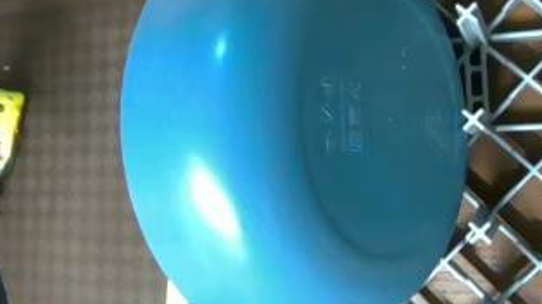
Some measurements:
- which is nearer, pixel (x=415, y=61) or the blue plate near (x=290, y=126)
- The blue plate near (x=290, y=126).
- Tell me how far into the scene pixel (x=313, y=225) sits, measured from the camera. Give it in centimetres.
- 20.3 centimeters.
- Could you estimate how far pixel (x=201, y=178) is from the camera (centimetres)?
- 19.3 centimeters.
- Quick one: depth of pixel (x=254, y=254) (centimetres)?
- 19.9 centimeters.
- What's the spatial distance between pixel (x=254, y=254) and pixel (x=201, y=178) (centimetres)?
- 3.3 centimeters.
- Measure pixel (x=176, y=126) to pixel (x=149, y=213), straight line. Give it in centimetres.
- 3.5 centimeters.
